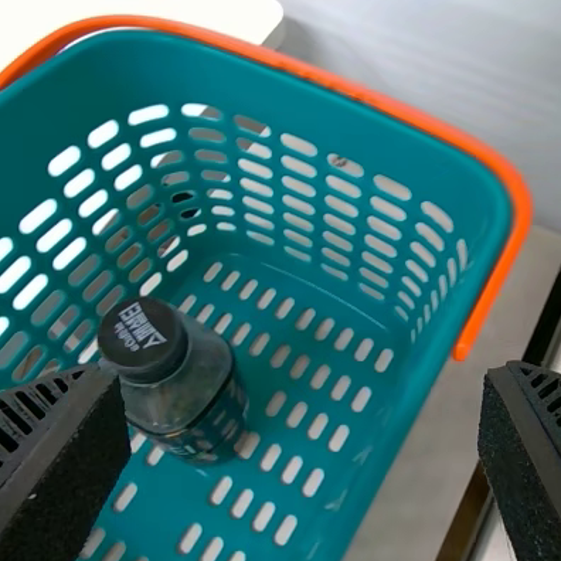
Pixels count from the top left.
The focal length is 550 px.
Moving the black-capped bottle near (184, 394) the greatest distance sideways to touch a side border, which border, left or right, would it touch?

Right

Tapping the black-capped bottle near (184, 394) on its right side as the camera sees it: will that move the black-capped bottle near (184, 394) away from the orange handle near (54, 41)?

No

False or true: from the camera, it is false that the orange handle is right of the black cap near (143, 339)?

True

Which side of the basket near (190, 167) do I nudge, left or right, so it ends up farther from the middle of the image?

Right

